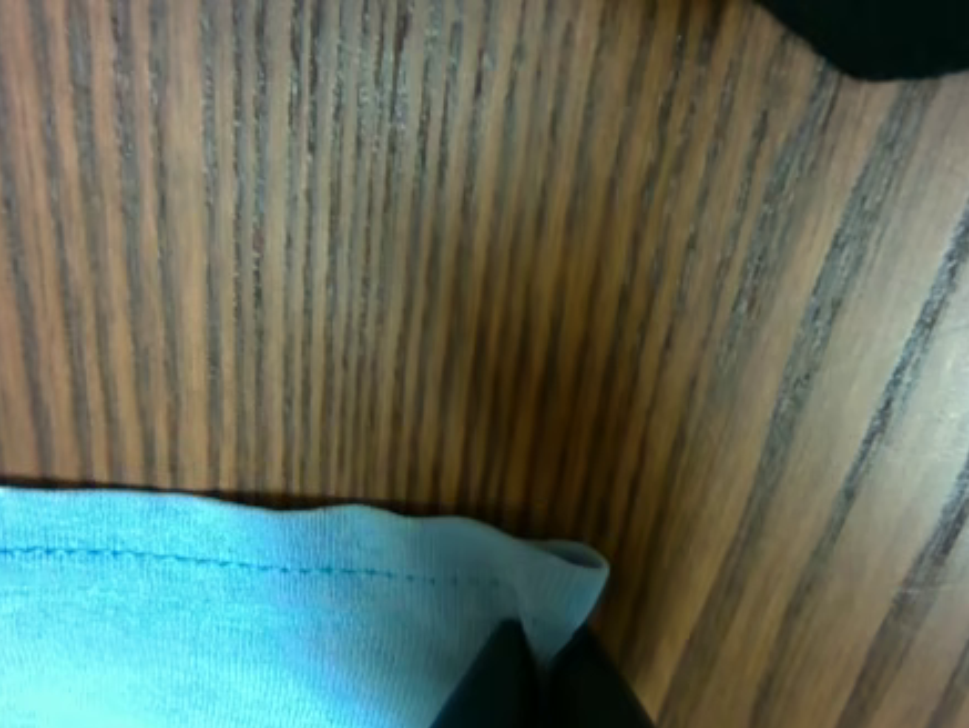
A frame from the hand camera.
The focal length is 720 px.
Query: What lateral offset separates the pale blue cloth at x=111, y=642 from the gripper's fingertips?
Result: left 0.062 meters
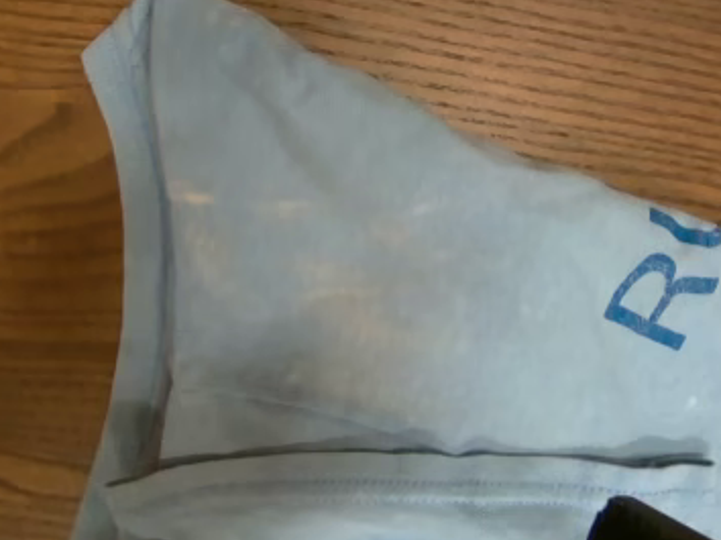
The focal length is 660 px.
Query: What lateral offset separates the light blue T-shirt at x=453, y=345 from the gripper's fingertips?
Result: right 0.056 meters
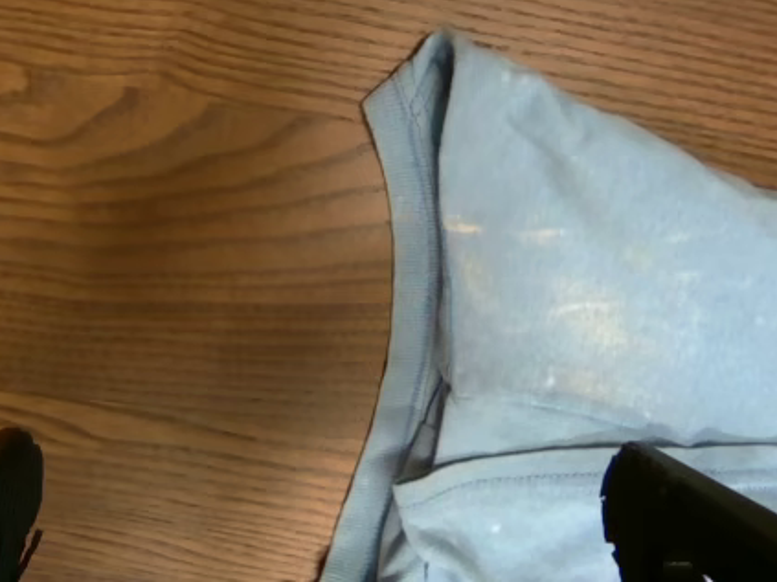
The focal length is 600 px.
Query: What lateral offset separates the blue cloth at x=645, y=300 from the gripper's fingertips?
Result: right 0.117 meters
